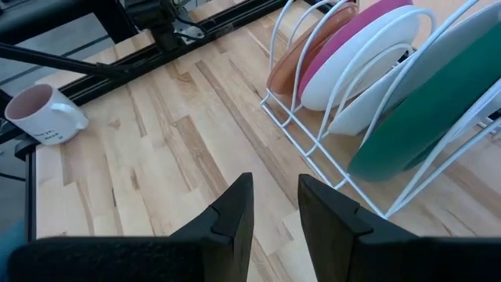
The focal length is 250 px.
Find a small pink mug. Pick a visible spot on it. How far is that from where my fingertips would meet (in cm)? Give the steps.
Where the fingertips would meet: pixel (279, 184), depth ≈ 10.9 cm
Small pink mug: pixel (43, 113), depth ≈ 46.8 cm
Ahead = object depth - fingertip depth = 46.8 - 10.9 = 35.9 cm
Right of the fingertips ≈ -40.4 cm
Down from the fingertips ≈ -6.9 cm
Straight-line distance = √(ahead² + right² + down²) = √(35.9² + (-40.4)² + (-6.9)²) = 54.5 cm
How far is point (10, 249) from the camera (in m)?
0.417
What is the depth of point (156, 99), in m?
0.562
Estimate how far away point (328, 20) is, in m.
0.334
